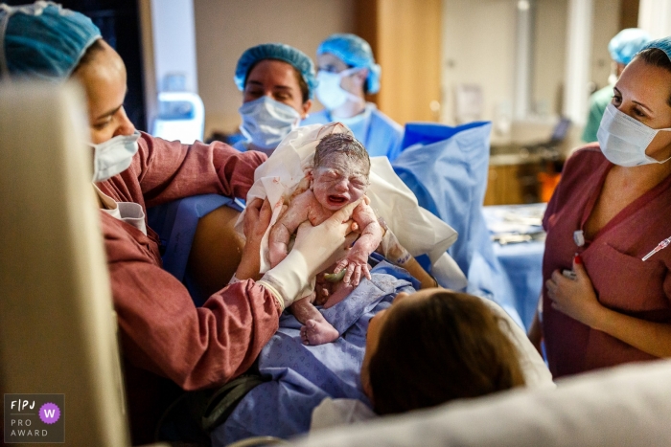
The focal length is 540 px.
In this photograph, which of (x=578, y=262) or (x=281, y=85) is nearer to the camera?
(x=578, y=262)

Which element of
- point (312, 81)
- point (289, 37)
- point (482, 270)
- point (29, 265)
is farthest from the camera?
point (289, 37)

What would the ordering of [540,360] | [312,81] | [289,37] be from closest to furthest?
1. [540,360]
2. [312,81]
3. [289,37]

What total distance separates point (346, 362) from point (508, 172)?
12.3 feet

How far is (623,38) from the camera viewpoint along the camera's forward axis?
8.48ft

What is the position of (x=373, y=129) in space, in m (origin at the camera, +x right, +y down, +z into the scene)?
(0.20, -0.49, 2.79)

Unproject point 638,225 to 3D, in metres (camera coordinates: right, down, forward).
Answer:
(0.74, 0.00, 1.30)

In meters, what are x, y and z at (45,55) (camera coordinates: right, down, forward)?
(-0.45, -0.26, 0.83)

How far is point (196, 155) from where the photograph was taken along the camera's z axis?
1.42 meters

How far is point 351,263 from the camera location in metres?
1.13

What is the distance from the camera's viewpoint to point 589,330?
1392 mm

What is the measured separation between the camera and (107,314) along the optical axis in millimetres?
693

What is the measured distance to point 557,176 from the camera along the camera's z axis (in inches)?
153

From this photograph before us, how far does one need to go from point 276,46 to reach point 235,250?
0.86 meters

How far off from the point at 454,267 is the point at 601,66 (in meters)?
3.45

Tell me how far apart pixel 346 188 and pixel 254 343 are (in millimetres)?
378

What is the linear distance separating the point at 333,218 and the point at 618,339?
0.77 meters

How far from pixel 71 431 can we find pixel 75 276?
7.6 inches

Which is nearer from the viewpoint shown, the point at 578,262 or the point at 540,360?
the point at 540,360

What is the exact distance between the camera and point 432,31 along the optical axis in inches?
172

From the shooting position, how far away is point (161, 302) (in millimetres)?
894

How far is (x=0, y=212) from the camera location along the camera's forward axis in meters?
0.61

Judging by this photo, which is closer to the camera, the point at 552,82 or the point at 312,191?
the point at 312,191
